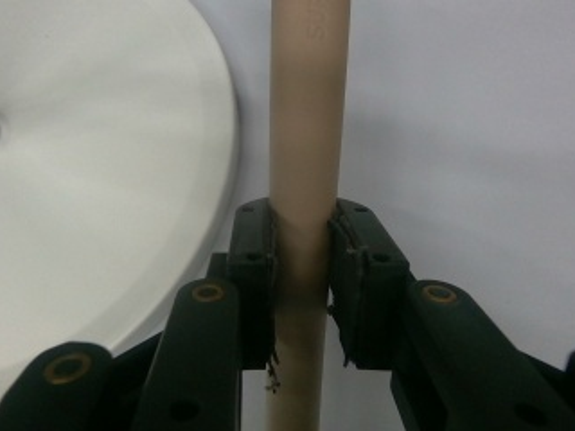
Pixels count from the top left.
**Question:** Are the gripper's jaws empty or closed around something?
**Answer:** Closed around something

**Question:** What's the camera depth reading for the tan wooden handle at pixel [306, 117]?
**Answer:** 8.0 cm.

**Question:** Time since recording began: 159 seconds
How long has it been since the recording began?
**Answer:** It has been 159 seconds since the recording began.

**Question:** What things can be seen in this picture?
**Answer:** A black two-fingered gripper, a tan rod, a round white object and a pale surface are in view.

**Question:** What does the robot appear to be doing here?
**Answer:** Gripping a tan rod

